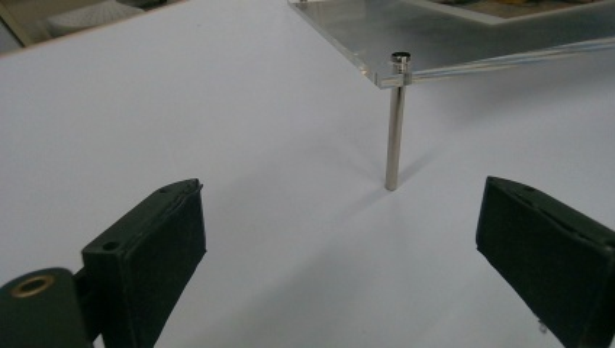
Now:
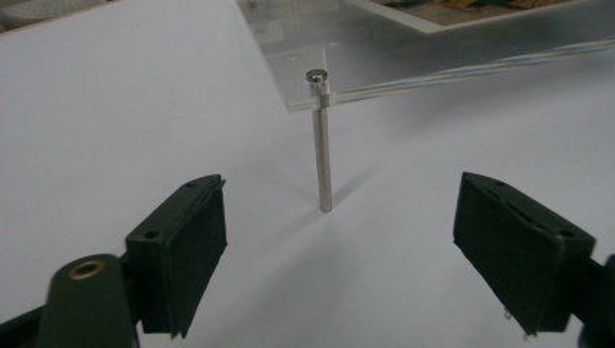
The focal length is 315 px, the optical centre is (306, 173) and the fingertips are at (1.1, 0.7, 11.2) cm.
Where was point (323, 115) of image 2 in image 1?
[402, 93]
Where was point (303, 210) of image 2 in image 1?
[368, 189]
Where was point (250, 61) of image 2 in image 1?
[307, 57]
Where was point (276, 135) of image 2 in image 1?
[337, 122]
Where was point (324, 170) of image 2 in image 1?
[394, 148]
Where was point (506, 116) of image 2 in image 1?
[562, 108]
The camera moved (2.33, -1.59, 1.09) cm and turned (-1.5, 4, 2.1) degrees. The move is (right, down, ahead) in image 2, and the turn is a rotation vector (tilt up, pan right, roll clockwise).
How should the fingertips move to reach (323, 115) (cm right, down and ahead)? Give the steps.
Same point in image 1: (402, 93)
Lens distortion: small
Without the rotation = (402, 93) rotated by (1.5, -4, -2.1) degrees = (376, 83)
Disparity in x = 376 - 323 = 53 px
Pixels from centre = 376 - 306 = 70 px
Depth = (focal length * move right - pixels from centre * move ahead) / disparity = (315 * 2.33 - 70 * 1.09) / 53 = (733.95 - 76.3) / 53 = 657.65 / 53 = 12.4 cm
Right of the camera = (x - centre x) * depth / focal length = (323 - 306) * 12.4 / 315 = 0.7 cm
Down from the camera = (y - centre y) * depth / focal length = (115 - 173) * 12.4 / 315 = -2.3 cm
From the fingertips = (right, down, depth) - fingertips = (0.7, -2.3, 12.4) - (1.1, 0.7, 11.2) = (-0.4, -3.0, 1.2) cm
If I closed now, would that point be between the fingertips? no
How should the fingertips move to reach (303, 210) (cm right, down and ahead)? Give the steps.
Same point in image 1: (368, 189)
Lens distortion: small
Without the rotation = (368, 189) rotated by (1.5, -4, -2.1) degrees = (346, 179)
Disparity in x = 346 - 303 = 43 px
Pixels from centre = 346 - 306 = 40 px
Depth = (focal length * move right - pixels from centre * move ahead) / disparity = (315 * 2.33 - 40 * 1.09) / 43 = (733.95 - 43.6) / 43 = 690.35 / 43 = 16.1 cm
Right of the camera = (x - centre x) * depth / focal length = (303 - 306) * 16.1 / 315 = -0.2 cm
Down from the camera = (y - centre y) * depth / focal length = (210 - 173) * 16.1 / 315 = 1.9 cm
From the fingertips = (right, down, depth) - fingertips = (-0.2, 1.9, 16.1) - (1.1, 0.7, 11.2) = (-1.3, 1.2, 4.9) cm
If I closed now, would that point be between the fingertips? no
